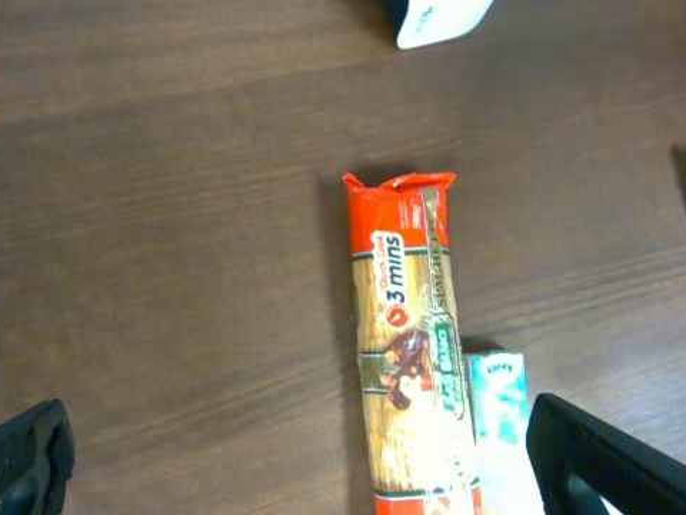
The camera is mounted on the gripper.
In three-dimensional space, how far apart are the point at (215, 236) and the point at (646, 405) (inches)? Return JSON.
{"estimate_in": 17}

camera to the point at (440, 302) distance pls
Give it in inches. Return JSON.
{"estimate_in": 15}

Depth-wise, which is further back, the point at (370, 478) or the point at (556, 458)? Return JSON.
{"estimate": "point at (370, 478)"}

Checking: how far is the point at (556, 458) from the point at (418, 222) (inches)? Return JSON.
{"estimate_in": 11}

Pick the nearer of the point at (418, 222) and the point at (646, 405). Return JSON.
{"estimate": "point at (418, 222)"}

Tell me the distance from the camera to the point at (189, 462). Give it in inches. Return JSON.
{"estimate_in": 13}

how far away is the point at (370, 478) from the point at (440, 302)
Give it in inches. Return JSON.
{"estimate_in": 6}

